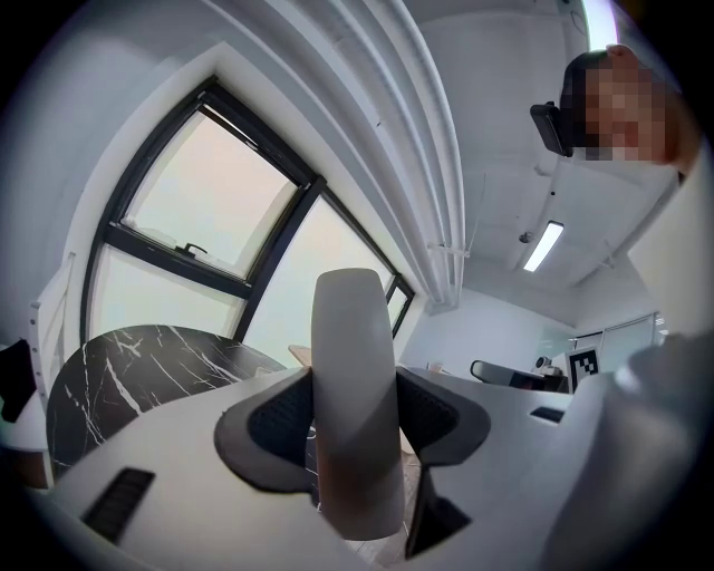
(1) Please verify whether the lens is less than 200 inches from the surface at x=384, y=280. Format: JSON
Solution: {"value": true}
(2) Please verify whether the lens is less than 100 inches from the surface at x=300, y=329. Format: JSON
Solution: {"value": true}
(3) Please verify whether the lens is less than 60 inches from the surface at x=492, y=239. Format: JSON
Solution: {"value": false}
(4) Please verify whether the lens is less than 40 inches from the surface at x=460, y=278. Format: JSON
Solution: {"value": false}
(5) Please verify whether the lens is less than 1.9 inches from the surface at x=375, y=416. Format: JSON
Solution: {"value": false}
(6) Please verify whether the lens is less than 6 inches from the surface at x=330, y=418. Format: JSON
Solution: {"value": true}
